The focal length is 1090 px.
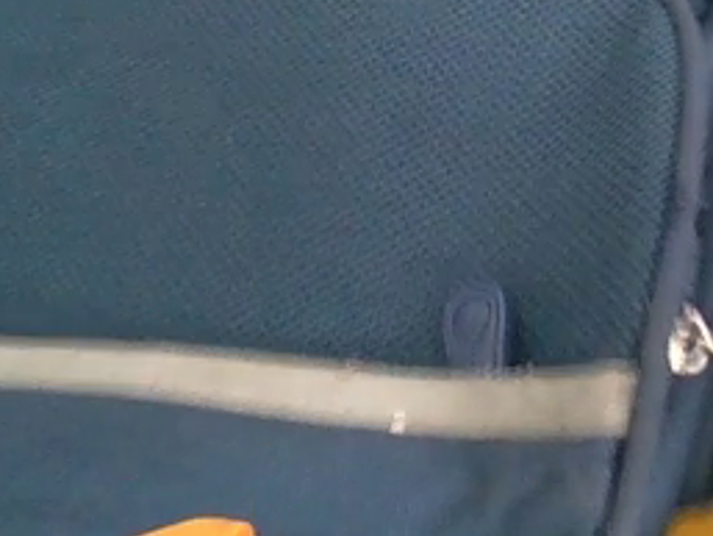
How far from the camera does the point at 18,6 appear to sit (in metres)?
0.249

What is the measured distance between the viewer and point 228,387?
0.223 m

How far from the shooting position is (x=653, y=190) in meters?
0.205

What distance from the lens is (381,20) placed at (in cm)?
22.8

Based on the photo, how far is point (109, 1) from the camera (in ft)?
0.808

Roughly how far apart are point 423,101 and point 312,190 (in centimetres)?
3.0

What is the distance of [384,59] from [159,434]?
0.287 feet

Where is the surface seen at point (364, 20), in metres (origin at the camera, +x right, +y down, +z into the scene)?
(0.002, -0.053, 0.230)

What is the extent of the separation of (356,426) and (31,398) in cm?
6.4

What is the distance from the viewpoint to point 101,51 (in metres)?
0.245

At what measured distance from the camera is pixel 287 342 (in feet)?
0.738

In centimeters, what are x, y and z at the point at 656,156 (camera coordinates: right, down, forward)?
(5.9, -2.2, 20.7)

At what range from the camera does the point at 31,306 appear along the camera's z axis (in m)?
0.235

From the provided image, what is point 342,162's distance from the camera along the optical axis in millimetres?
228

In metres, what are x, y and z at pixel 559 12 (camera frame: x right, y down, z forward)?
(0.042, -0.053, 0.220)

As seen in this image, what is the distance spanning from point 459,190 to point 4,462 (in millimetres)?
102
